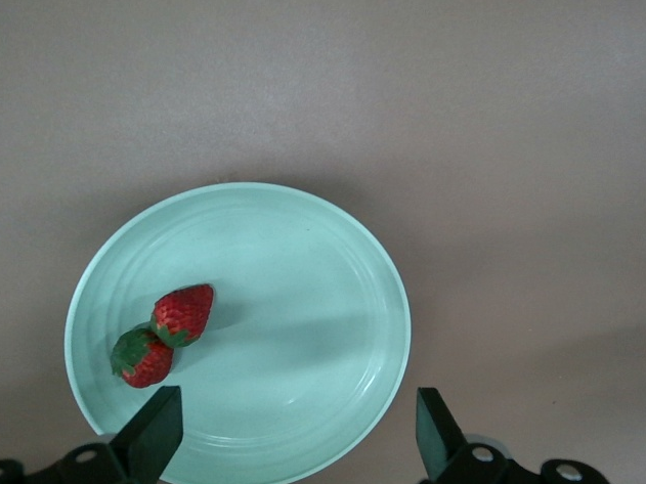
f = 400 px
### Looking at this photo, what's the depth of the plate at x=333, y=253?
Approx. 24.7 cm

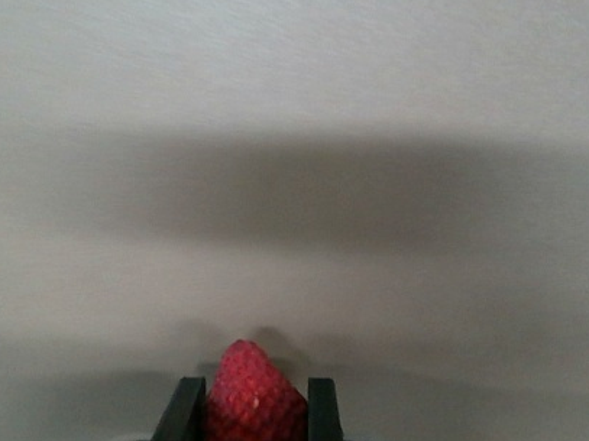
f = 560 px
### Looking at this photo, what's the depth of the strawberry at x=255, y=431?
Approx. 14.0 cm

